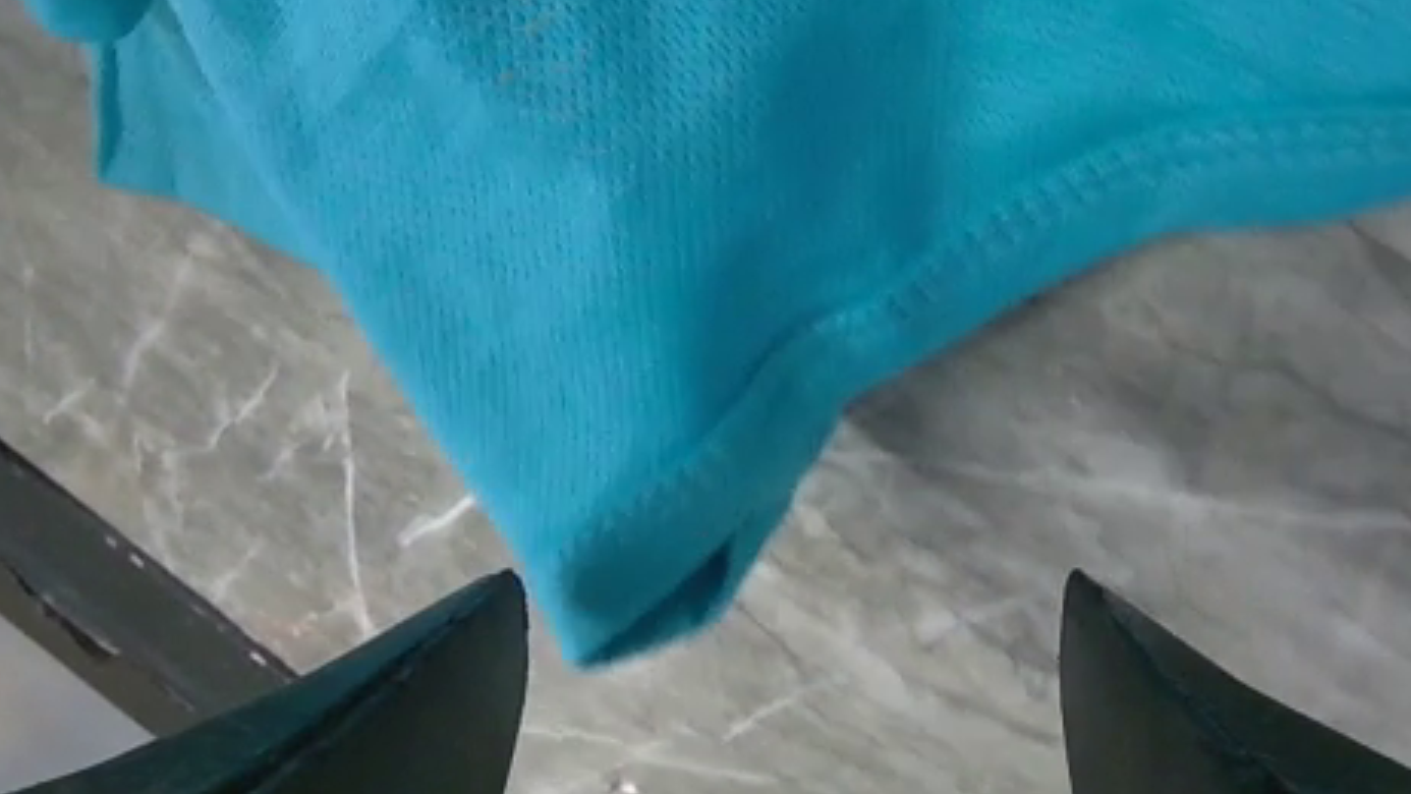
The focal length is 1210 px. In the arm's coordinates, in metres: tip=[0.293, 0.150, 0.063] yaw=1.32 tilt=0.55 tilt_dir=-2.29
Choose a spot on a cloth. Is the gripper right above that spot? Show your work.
Cloth: at (673, 74)
Spot straight below the gripper: (956, 406)
Error right in the image ≈ -0.019 m
Error up in the image ≈ 0.060 m
Image right, in the arm's axes = (cos(yaw), sin(yaw)) = (cos(1.32), sin(1.32)) = (0.248, 0.969)
Image up, in the arm's axes = (-sin(yaw), cos(yaw)) = (-0.969, 0.248)
Move = error right · image right + error up · image up = -0.019 · (0.248, 0.969) + 0.060 · (-0.969, 0.248) = (-0.063, -0.004) m
Goal = tip + move = (0.293, 0.150) + (-0.063, -0.004) = (0.230, 0.146) m
Length of the move = √((-0.063)² + (-0.004)²) = 0.063 m
Lined up (within 0.02 m)? 0.063 ≥ 0.02, so no
